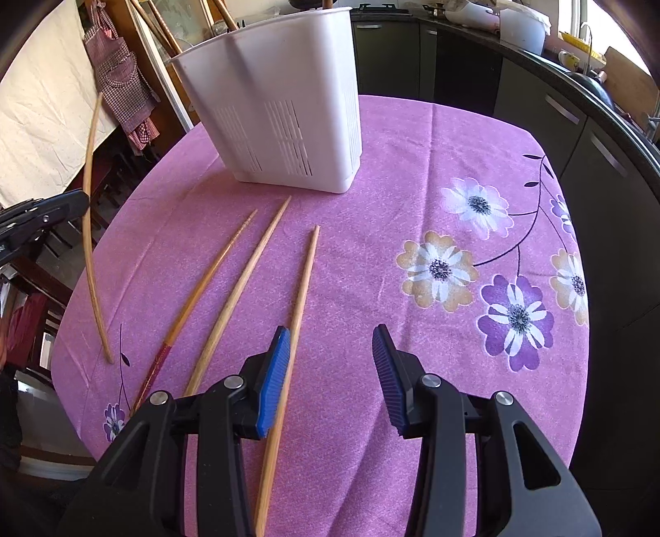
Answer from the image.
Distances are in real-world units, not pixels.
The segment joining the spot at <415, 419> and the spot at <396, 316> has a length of 99 millimetres.
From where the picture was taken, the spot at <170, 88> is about 760 millimetres away.
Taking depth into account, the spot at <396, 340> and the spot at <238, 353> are 107 millimetres apart.
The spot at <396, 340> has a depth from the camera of 154 millimetres.
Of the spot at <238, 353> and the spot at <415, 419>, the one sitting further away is the spot at <238, 353>.
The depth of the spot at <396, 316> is 161 millimetres.
